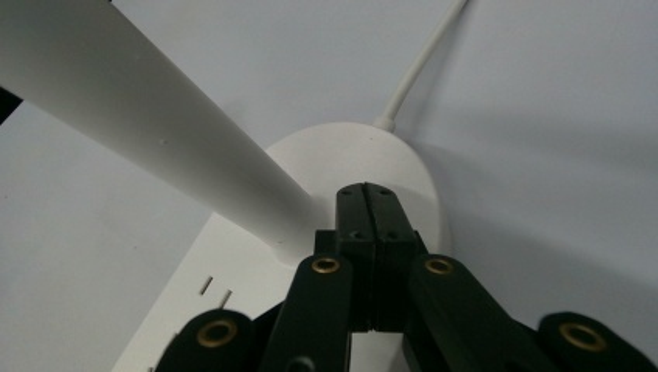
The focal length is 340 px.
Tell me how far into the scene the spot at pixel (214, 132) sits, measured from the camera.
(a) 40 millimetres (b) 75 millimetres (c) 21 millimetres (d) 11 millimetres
b
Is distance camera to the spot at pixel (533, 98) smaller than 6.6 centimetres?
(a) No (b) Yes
a
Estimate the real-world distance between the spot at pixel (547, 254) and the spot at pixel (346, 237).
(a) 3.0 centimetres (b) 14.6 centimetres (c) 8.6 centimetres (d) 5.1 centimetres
c
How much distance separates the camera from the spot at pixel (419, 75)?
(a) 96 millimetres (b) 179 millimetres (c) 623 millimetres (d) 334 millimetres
b
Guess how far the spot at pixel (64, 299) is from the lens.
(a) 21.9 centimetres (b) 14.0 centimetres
a
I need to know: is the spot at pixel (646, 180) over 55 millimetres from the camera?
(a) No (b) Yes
b
